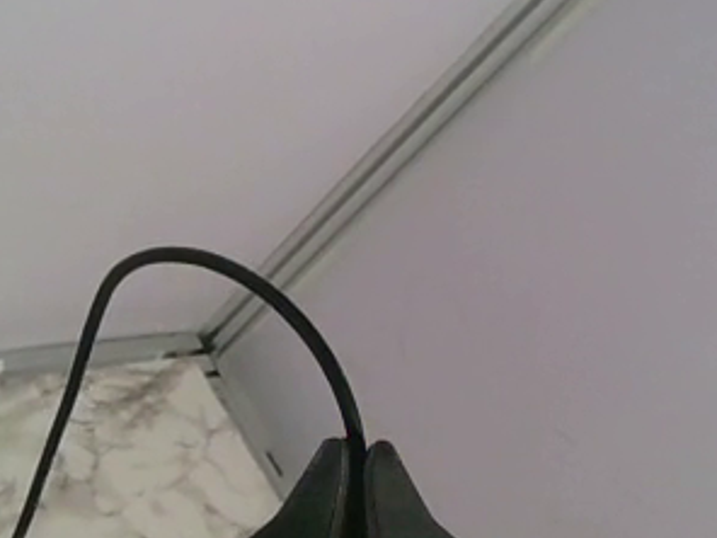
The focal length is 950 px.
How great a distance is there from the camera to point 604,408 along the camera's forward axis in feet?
2.76

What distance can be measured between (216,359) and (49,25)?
54.6 centimetres

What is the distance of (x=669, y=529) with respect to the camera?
2.661 ft

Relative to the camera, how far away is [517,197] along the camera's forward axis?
34.86 inches

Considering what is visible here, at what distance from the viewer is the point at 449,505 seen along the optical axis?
93.1cm

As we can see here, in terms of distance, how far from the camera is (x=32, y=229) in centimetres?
73.0

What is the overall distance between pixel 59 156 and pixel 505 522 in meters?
0.53

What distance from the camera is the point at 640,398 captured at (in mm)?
825

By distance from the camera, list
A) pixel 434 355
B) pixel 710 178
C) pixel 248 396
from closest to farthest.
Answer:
1. pixel 710 178
2. pixel 434 355
3. pixel 248 396

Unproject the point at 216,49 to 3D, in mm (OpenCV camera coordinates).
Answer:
(-99, -153, 679)

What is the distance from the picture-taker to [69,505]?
76.8 centimetres

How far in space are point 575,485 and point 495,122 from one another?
1.132 feet

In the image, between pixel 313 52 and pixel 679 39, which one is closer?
pixel 313 52

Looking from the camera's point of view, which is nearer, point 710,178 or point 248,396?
point 710,178

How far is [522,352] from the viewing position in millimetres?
885

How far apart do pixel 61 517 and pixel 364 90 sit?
17.33 inches

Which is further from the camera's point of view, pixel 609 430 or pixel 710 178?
pixel 609 430

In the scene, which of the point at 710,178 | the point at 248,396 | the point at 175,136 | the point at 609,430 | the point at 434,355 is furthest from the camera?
the point at 248,396

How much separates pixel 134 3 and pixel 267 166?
0.27m

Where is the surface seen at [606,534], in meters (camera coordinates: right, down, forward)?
(0.226, 0.241, 0.843)

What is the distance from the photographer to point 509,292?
89.0cm

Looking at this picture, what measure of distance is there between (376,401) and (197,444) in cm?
18.8

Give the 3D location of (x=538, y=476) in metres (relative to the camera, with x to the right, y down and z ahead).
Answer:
(0.170, 0.195, 0.878)
